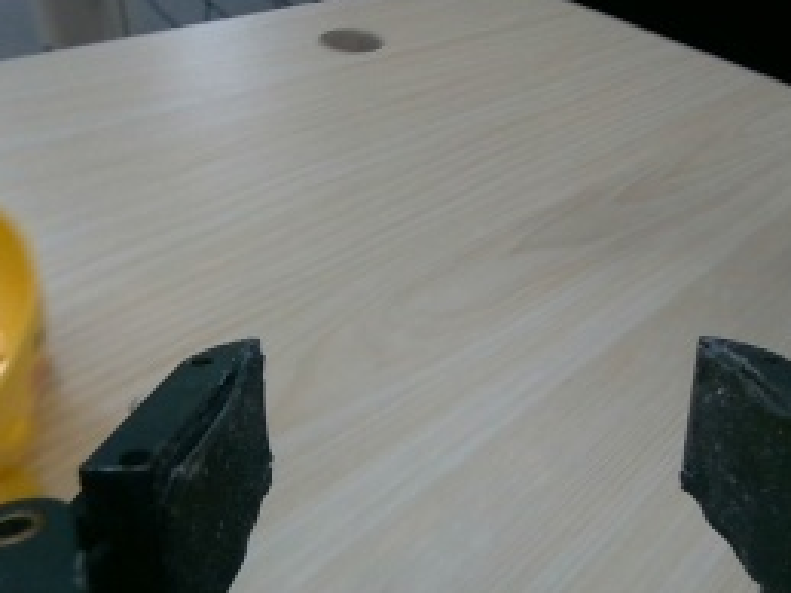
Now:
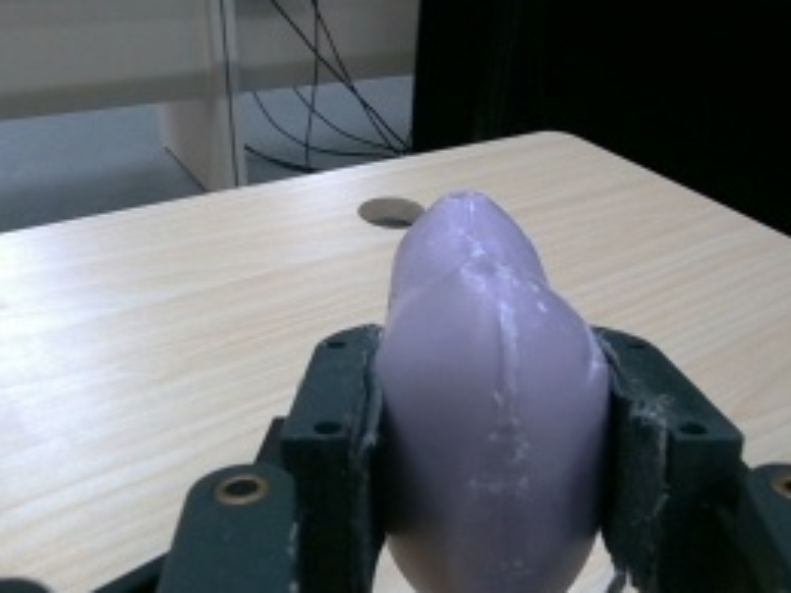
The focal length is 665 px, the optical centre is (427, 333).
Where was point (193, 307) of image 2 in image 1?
[191, 117]
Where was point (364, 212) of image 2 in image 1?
[322, 42]
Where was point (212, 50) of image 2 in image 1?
out of view
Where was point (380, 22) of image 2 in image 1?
out of view
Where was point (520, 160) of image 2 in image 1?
out of view
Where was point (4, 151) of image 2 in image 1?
out of view
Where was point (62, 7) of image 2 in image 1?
out of view
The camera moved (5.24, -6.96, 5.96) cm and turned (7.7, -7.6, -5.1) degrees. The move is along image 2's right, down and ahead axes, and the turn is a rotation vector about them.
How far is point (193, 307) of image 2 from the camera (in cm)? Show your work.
Match in image 1: (191, 117)
Lens distortion: small
With the camera's turn undone = (191, 117) rotated by (-7.7, 7.6, 5.1) degrees = (307, 203)
Disparity in x = 307 − 193 = 114 px
Pixels from centre = 307 − 427 = -120 px
Depth = (focal length × move right − pixels from centre × move ahead) / disparity = (665 × 5.24 − (-120) × 5.96) / 114 = (3484.6 − (-715.2)) / 114 = 4199.8 / 114 = 36.8 cm
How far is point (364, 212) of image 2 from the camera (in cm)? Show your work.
Match in image 1: (322, 42)
Lens distortion: small
With the camera's turn undone = (322, 42) rotated by (-7.7, 7.6, 5.1) degrees = (435, 142)
Disparity in x = 435 − 364 = 71 px
Pixels from centre = 435 − 427 = 8 px
Depth = (focal length × move right − pixels from centre × move ahead) / disparity = (665 × 5.24 − 8 × 5.96) / 71 = (3484.6 − 47.68) / 71 = 3436.92 / 71 = 48.4 cm
